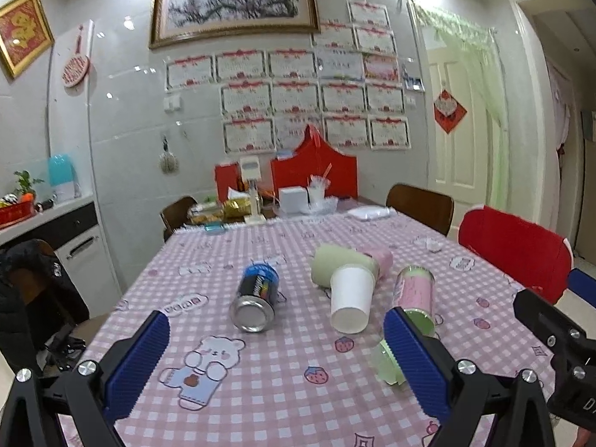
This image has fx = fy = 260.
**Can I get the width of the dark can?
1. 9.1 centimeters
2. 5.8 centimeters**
2. 5.8 centimeters

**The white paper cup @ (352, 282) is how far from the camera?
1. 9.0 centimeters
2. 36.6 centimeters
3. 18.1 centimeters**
2. 36.6 centimeters

